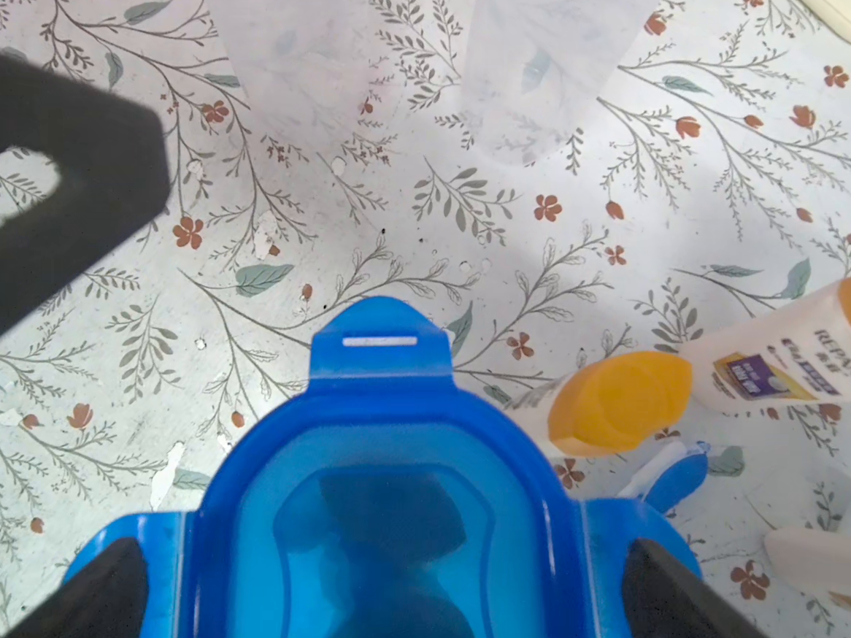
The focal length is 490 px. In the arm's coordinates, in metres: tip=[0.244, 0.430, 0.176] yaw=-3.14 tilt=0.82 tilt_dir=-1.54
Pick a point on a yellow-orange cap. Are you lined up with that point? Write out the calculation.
Yellow-orange cap: at (627, 396)
Spot straight below the gripper: (396, 521)
Error right in the picture ~ 0.067 m
Error up in the picture ~ 0.038 m
Picture right, in the arm's axes = (cos(yaw), sin(yaw)) = (cos(-3.14), sin(-3.14)) = (-1.000, -0.002)
Picture up, in the arm's axes = (-sin(yaw), cos(yaw)) = (0.002, -1.000)
Move = error right * picture right + error up * picture up = 0.067 * (-1.000, -0.002) + 0.038 * (0.002, -1.000) = (-0.067, -0.038) m
Target = tip + move = (0.244, 0.430) + (-0.067, -0.038) = (0.177, 0.392) m
Distance to move = sqrt((-0.067)**2 + (-0.038)**2) = 0.077 m
Lined up (within 0.02 m)? 0.077 >= 0.02, so no
